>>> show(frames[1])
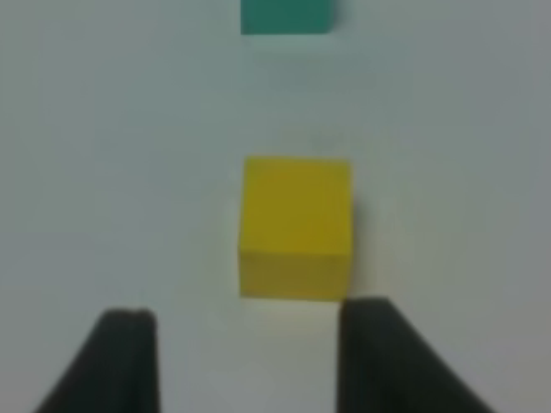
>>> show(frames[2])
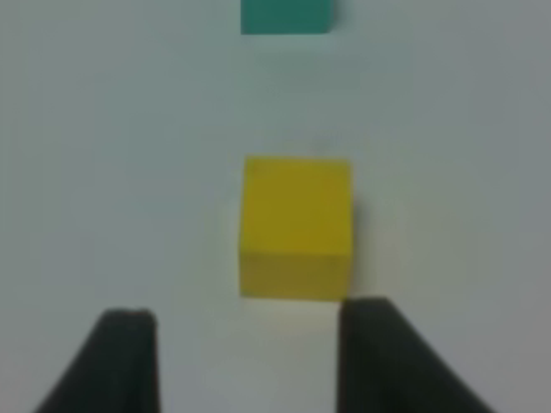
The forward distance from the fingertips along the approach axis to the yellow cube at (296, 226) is 202 millimetres.
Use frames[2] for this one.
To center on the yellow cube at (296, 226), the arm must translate right.
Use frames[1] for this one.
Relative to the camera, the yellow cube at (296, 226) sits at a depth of 342 millimetres.
